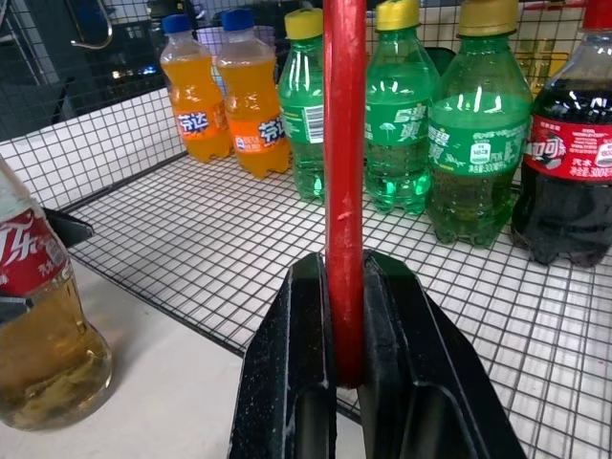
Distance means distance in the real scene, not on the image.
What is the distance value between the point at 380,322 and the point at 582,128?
0.22 metres

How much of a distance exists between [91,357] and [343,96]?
20.5 centimetres

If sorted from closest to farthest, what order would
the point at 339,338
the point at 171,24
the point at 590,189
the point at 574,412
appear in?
the point at 339,338
the point at 574,412
the point at 590,189
the point at 171,24

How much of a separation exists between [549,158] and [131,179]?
0.42 meters

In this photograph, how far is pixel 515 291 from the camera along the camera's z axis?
24.6 centimetres

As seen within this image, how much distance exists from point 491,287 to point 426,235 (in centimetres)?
7.3

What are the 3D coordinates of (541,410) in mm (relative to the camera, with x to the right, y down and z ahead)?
(115, 86, 178)

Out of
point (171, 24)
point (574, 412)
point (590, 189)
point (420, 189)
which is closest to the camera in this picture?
point (574, 412)

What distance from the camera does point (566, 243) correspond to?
0.24 meters

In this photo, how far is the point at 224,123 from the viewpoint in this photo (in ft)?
1.51

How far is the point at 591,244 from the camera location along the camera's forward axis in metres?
0.24

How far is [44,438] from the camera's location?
195mm

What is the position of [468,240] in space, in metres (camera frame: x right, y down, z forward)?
(0.129, 0.008, 0.290)

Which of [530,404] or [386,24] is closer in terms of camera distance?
[530,404]

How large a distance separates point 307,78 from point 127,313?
0.22 m

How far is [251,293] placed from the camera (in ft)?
0.88

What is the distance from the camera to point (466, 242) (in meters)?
0.29

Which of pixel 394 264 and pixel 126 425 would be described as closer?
pixel 394 264

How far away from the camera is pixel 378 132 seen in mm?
293

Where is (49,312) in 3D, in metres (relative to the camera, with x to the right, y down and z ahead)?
(-0.119, 0.039, 0.176)

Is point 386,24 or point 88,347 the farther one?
point 386,24

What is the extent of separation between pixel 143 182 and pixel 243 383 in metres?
0.44

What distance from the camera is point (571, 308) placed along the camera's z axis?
0.23 m
